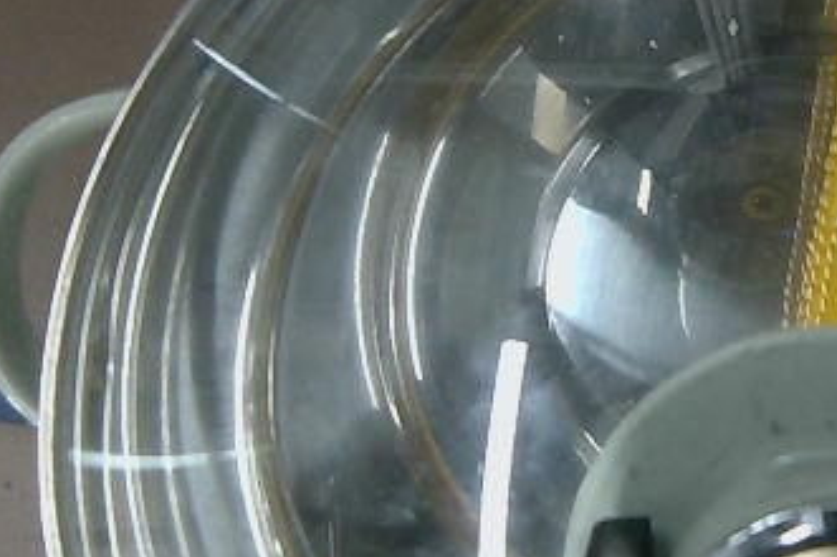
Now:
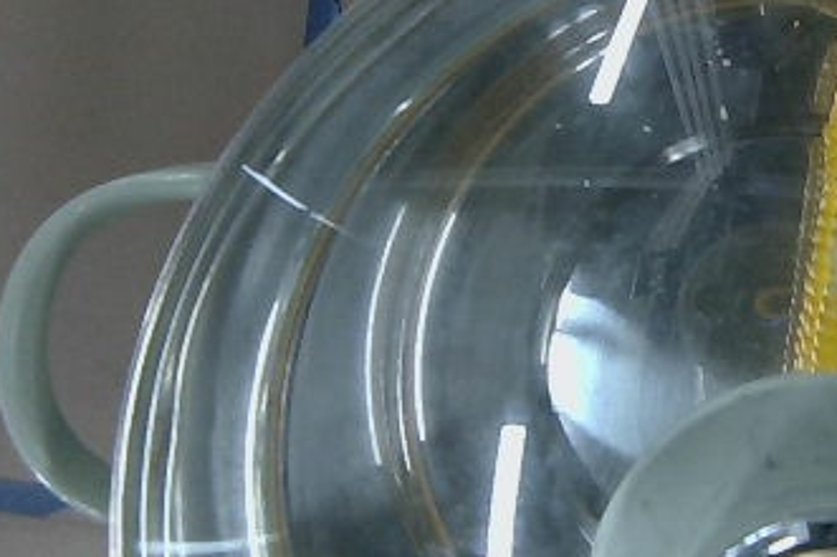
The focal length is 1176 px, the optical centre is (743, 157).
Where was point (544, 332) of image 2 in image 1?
[541, 252]
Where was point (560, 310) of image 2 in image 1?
[556, 229]
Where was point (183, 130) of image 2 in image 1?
[157, 29]
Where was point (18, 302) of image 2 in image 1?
out of view
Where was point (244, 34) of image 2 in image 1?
out of view
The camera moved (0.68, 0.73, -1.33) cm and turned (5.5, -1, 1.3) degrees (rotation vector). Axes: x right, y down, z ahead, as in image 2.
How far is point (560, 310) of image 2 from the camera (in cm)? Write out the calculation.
Match in image 1: (556, 229)
Lens distortion: small
Without the rotation = (556, 229) rotated by (-5.5, 1, -1.3) degrees = (578, 347)
Disparity in y = 347 - 310 = 37 px
Pixels from centre = 347 - 157 = 190 px
Depth = (focal length * move down - pixels from centre * move ahead) / disparity = (1176 * 0.73 - 190 * (-1.33)) / 37 = (858.48 - (-252.7)) / 37 = 1111.18 / 37 = 30.0 cm
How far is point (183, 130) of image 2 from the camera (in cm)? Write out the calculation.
Match in image 1: (157, 29)
Lens distortion: small
Without the rotation = (157, 29) rotated by (-5.5, 1, -1.3) degrees = (184, 156)
Disparity in y = 156 - 130 = 26 px
Pixels from centre = 156 - 157 = -1 px
Depth = (focal length * move down - pixels from centre * move ahead) / disparity = (1176 * 0.73 - (-1) * (-1.33)) / 26 = (858.48 - 1.33) / 26 = 857.15 / 26 = 33.0 cm
